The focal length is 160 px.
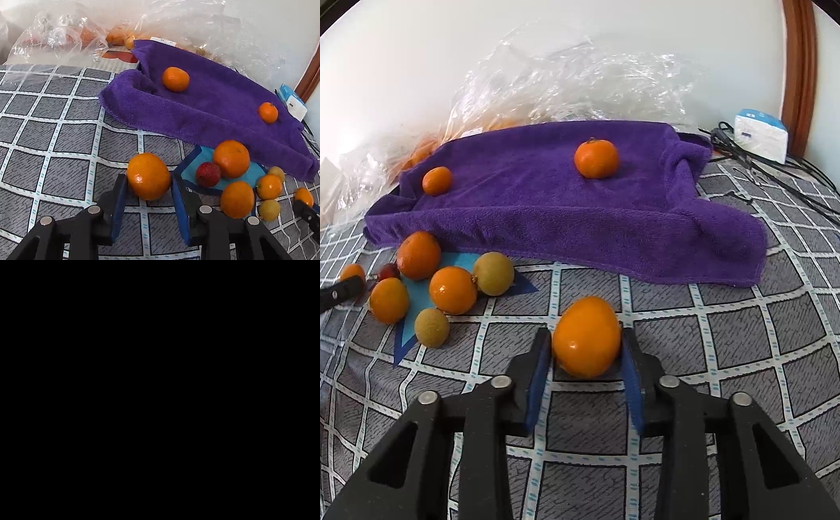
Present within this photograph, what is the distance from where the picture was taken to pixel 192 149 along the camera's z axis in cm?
16.7

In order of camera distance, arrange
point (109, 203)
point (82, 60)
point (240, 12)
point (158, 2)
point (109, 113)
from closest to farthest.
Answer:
point (109, 203), point (109, 113), point (82, 60), point (158, 2), point (240, 12)

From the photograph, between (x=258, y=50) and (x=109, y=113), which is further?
(x=258, y=50)

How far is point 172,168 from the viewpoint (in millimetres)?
144

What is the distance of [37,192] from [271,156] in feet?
0.830

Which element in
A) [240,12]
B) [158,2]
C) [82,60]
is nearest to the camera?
[82,60]

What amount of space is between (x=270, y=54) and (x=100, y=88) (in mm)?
440

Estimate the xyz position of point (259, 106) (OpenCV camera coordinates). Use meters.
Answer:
(0.213, -0.051, 0.300)

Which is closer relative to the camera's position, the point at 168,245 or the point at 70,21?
the point at 168,245

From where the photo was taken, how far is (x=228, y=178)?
0.147m

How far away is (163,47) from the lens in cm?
28.2

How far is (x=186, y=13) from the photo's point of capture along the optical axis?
1.030 ft

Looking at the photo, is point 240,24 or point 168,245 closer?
point 168,245

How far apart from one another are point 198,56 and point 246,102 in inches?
5.20

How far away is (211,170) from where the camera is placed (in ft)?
0.438

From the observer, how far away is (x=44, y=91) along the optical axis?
157 mm

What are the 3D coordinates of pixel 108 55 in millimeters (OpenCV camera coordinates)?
(-95, -140, 271)

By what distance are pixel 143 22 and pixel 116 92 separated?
258 millimetres

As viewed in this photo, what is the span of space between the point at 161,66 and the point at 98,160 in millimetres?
202

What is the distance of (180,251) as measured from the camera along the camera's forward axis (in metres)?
0.092

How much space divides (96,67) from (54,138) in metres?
0.153

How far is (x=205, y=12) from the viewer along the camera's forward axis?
12.43 inches

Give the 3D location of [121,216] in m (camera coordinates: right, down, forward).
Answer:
(-0.021, 0.049, 0.081)
